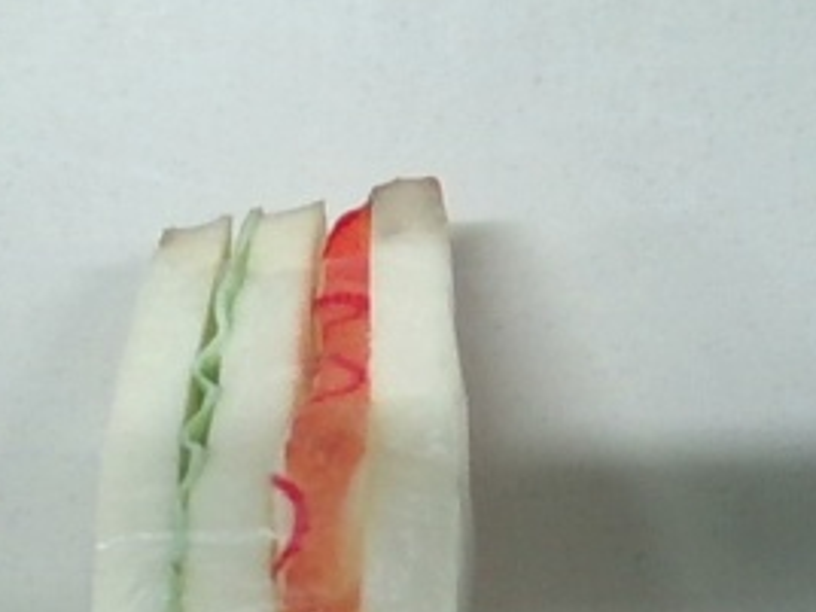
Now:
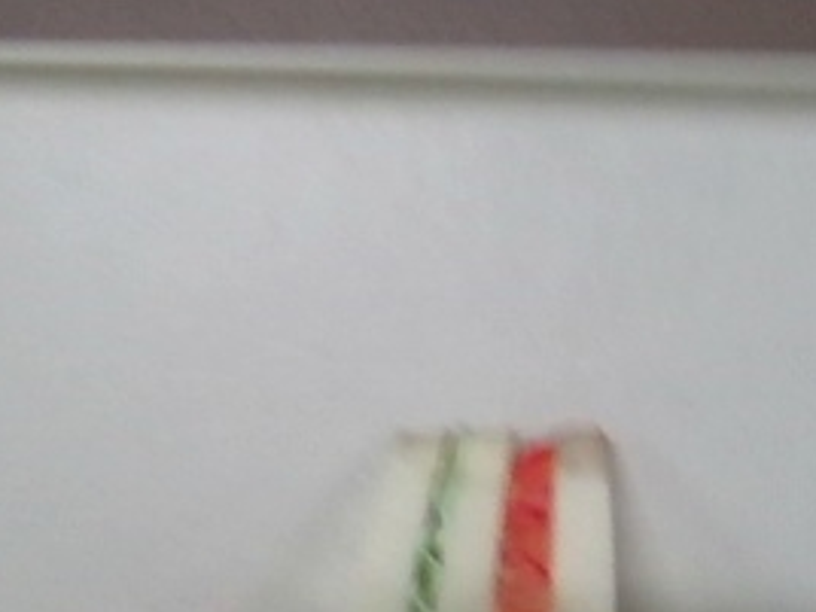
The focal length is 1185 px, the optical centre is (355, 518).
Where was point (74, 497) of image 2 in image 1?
out of view
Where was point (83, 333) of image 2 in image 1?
out of view
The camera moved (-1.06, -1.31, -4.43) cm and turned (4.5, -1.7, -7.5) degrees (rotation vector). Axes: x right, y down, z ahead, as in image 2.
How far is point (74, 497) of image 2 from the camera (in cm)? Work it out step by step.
Match in image 1: out of view, so can't triangulate
Depth by eye ~ 28.1 cm
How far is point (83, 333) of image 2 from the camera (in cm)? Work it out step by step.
Match in image 1: out of view, so can't triangulate
Depth by eye ~ 27.5 cm
